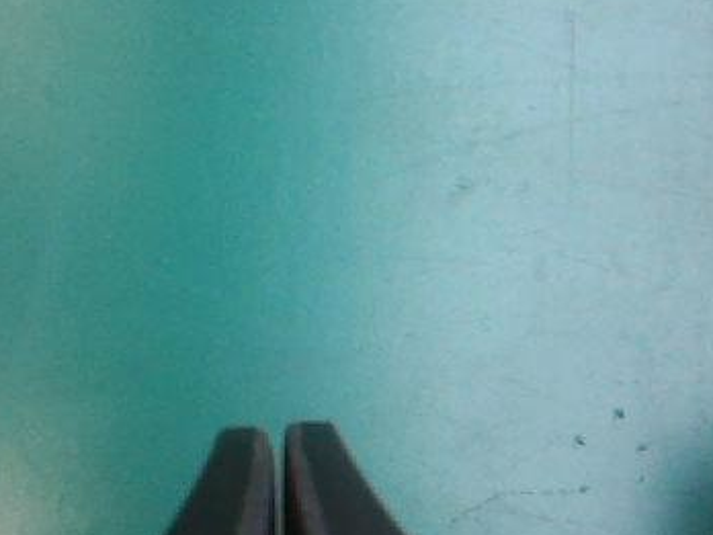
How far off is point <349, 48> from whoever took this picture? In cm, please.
Roughly 32.6 cm from the viewpoint.
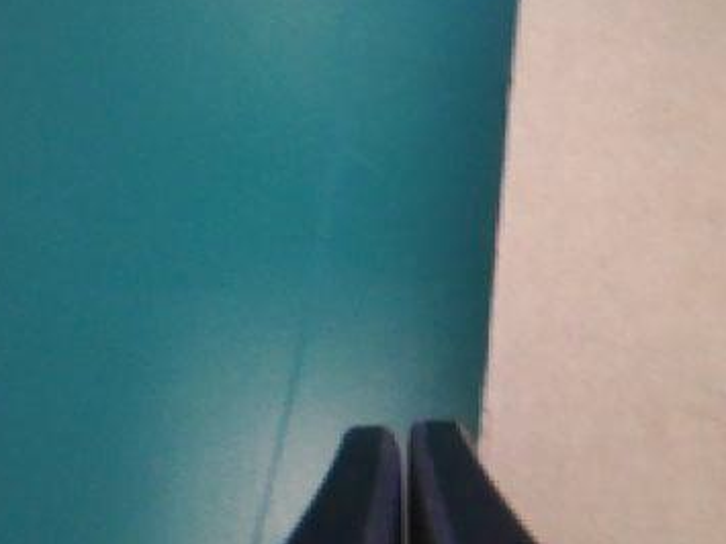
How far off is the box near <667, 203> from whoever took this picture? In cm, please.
Roughly 27.3 cm from the viewpoint.
